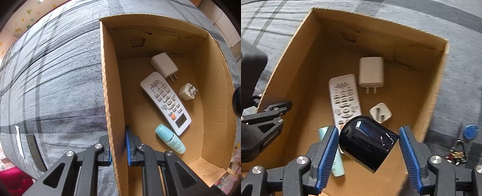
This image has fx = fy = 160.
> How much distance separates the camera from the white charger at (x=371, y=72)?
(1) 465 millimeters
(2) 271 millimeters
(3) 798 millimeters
(2)
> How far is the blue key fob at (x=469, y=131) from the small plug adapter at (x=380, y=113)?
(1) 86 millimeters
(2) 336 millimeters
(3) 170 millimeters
(3)
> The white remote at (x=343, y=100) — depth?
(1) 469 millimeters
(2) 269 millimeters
(2)
